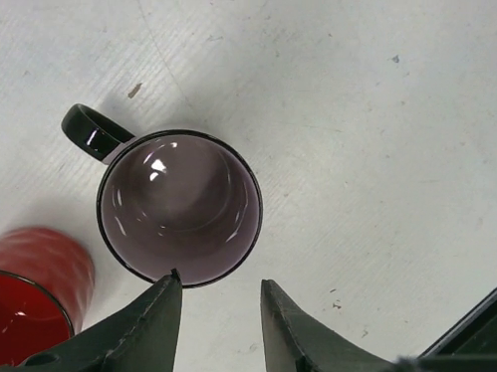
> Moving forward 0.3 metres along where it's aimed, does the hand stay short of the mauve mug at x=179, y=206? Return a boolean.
False
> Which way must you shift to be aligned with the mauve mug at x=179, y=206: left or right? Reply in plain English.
To reach the mauve mug at x=179, y=206, the hand has to go left.
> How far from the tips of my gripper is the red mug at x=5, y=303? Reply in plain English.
The gap between the jaw tips and the red mug at x=5, y=303 is about 22.6 centimetres.
